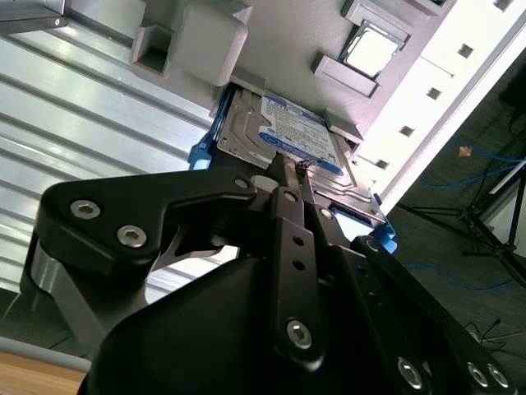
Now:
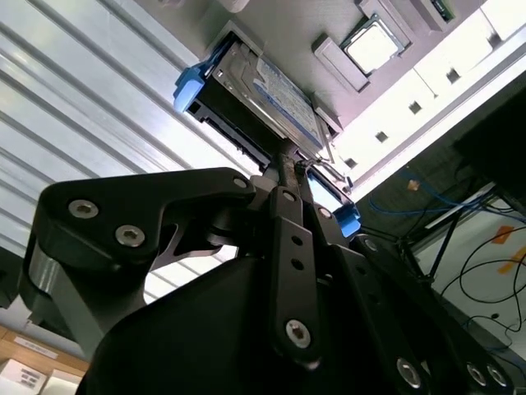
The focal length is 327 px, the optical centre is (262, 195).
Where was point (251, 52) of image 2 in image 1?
[254, 94]
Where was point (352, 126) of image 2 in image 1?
[371, 130]
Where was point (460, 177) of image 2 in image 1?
[517, 129]
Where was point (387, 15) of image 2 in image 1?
[377, 17]
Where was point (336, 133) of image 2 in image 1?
[356, 145]
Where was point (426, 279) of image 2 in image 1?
[506, 248]
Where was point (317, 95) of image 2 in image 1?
[329, 110]
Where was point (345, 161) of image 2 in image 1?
[376, 164]
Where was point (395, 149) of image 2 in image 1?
[425, 138]
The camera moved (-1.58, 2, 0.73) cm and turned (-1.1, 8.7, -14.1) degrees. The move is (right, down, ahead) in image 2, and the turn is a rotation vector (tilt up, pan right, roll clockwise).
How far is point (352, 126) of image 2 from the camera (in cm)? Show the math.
Match in image 1: (371, 130)
Lens distortion: small
Corrected for the turn = (371, 130) rotated by (1.1, -8.7, 14.1) degrees = (331, 148)
Disparity in y = 148 - 126 = 22 px
Pixels from centre = 148 - 195 = -47 px
Depth = (focal length × move down - pixels from centre × move ahead) / disparity = (327 × 2 - (-47) × 0.73) / 22 = (654 - (-34.31)) / 22 = 688.31 / 22 = 31.3 cm
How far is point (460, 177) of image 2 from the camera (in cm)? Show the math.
Match in image 1: (517, 129)
Lens distortion: small
Corrected for the turn = (517, 129) rotated by (1.1, -8.7, 14.1) degrees = (454, 182)
Disparity in x = 454 - 460 = -6 px, too small to triangulate
Estimated depth ≈ 124.9 cm
